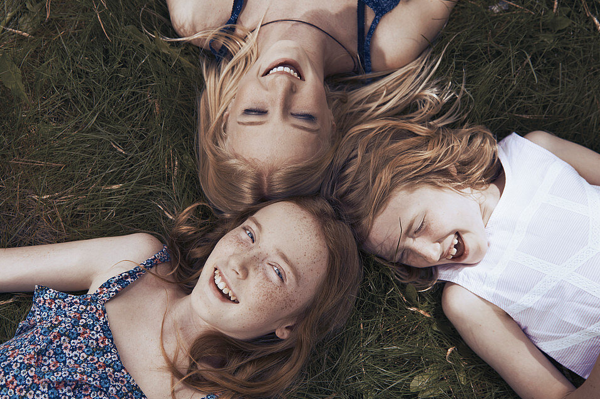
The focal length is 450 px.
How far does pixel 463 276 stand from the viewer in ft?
8.05

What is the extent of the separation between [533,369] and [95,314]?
2208 mm

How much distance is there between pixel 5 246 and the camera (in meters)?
2.67

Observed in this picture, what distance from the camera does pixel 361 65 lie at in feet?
9.02

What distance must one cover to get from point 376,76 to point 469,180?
0.86 metres

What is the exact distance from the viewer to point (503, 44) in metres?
2.84

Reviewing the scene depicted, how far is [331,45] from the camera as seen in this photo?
258 cm

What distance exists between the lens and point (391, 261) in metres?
2.52

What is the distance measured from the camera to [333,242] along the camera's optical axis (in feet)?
7.28

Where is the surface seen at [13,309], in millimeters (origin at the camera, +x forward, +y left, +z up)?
(2569, 1642, -633)

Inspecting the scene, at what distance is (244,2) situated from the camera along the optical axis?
103 inches

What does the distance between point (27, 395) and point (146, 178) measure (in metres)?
1.31

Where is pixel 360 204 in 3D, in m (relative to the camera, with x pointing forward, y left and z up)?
(2.41, -0.33, -0.02)

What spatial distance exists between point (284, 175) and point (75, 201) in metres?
1.40

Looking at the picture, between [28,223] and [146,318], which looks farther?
[28,223]

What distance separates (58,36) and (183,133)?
1.00 metres

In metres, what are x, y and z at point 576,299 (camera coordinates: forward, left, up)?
(2.26, -1.39, -0.50)

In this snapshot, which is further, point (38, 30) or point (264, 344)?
point (38, 30)

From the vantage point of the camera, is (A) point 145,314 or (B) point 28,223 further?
(B) point 28,223

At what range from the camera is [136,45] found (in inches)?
110

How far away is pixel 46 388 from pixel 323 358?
142 cm
